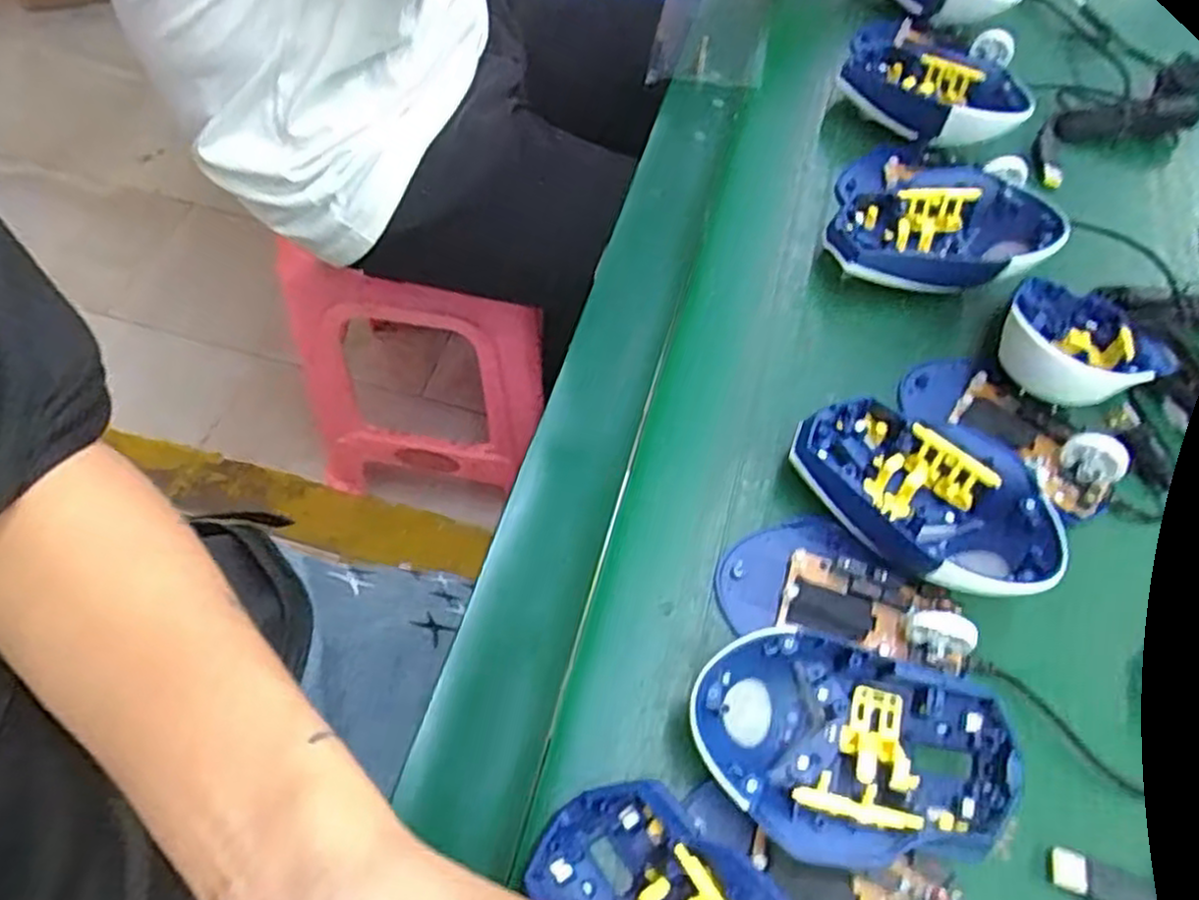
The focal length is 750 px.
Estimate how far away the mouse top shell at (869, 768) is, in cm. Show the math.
Edge pixels: (686, 711), (1013, 809)
Real size ~ 13.1 cm
Apparent size = sqrt((1013 - 686)**2 + (809 - 711)**2) = 341 px
Depth = focal length * real size / apparent size = 750 * 13.1 / 341 = 28.8 cm
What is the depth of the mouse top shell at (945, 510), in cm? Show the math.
Edge pixels: (790, 446), (1069, 552)
Real size ~ 13.7 cm
Apparent size = sqrt((1069 - 790)**2 + (552 - 446)**2) = 298 px
Depth = focal length * real size / apparent size = 750 * 13.7 / 298 = 34.5 cm
